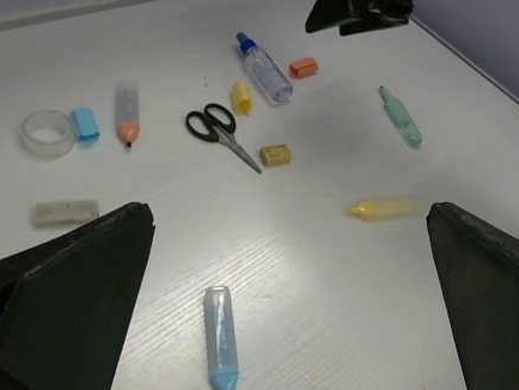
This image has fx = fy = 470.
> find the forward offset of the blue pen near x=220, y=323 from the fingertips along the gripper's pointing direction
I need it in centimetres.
6.5 centimetres
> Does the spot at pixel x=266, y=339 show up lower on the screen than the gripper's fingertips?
yes
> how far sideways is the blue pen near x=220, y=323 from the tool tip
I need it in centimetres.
left by 7.0 centimetres
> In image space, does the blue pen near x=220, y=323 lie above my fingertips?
no
